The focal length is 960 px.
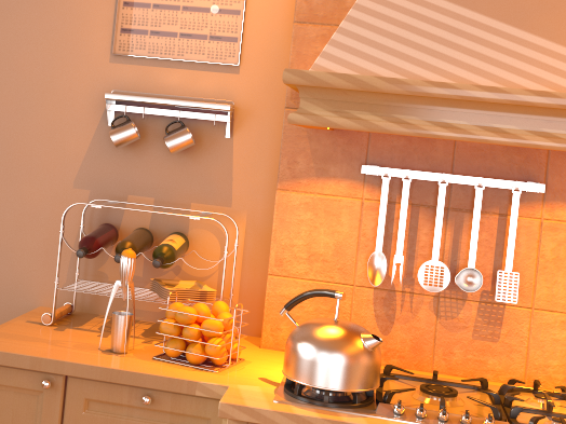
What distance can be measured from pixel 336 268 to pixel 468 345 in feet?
1.41

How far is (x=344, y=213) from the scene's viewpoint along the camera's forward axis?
2.85m

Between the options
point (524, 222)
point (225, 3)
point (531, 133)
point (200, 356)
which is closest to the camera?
point (531, 133)

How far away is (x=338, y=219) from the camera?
2.85 m

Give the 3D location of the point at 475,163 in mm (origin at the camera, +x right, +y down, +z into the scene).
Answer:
(549, -142, 2800)

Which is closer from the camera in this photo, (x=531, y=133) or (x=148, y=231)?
(x=531, y=133)

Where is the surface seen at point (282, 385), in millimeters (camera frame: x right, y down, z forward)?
(-4, 439, 2479)

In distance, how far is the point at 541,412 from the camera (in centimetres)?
251

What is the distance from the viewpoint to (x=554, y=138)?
2256 millimetres

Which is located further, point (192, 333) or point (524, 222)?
point (524, 222)

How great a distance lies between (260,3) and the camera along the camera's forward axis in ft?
9.77

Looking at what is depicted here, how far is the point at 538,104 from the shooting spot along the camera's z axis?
2.23 m

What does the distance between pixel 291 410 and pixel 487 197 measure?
0.91 meters

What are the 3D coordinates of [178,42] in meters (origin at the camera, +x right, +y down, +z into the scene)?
(-0.33, -0.54, 3.01)

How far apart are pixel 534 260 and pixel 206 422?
1.04 m

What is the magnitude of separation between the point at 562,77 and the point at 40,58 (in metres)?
1.65

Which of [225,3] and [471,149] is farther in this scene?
[225,3]

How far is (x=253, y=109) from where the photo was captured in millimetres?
3004

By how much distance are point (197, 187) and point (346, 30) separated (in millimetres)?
875

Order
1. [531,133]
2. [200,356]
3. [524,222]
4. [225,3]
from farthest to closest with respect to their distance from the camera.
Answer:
[225,3] > [524,222] > [200,356] > [531,133]

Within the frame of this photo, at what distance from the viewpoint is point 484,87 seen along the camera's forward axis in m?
2.24

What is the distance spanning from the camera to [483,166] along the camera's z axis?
2799 mm

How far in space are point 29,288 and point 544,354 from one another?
1601 mm
